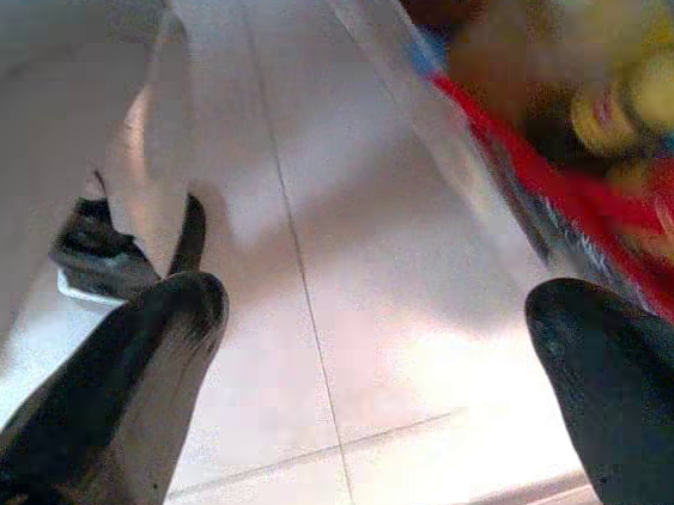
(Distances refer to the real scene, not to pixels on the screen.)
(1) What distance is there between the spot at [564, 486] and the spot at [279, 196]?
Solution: about 479 mm
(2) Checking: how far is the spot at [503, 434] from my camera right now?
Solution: about 571 mm
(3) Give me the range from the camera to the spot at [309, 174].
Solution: about 560 mm
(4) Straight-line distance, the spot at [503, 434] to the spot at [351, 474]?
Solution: about 185 mm
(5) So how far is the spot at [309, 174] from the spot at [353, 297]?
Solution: about 151 mm
